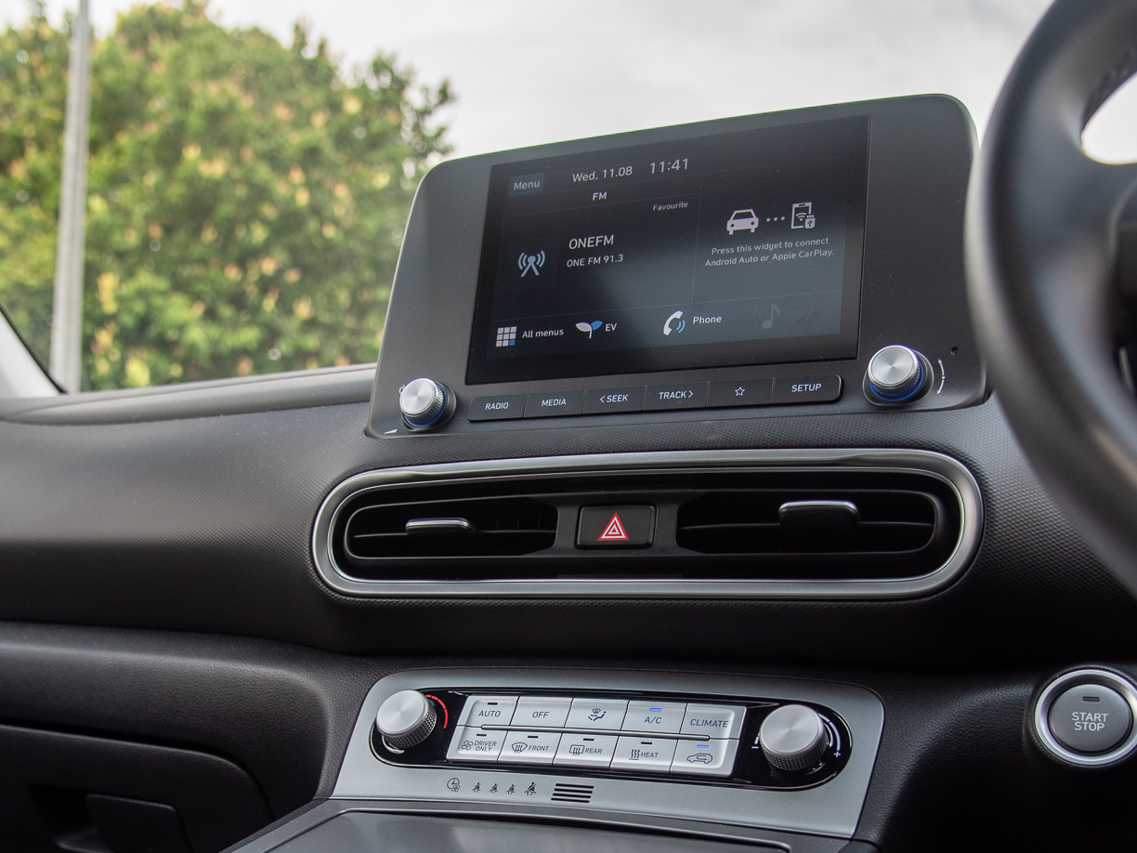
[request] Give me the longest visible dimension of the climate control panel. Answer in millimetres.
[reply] 200mm
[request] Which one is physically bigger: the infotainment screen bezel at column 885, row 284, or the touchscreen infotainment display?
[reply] the infotainment screen bezel
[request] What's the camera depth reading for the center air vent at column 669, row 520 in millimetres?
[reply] 736mm
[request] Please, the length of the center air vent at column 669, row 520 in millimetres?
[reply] 285mm
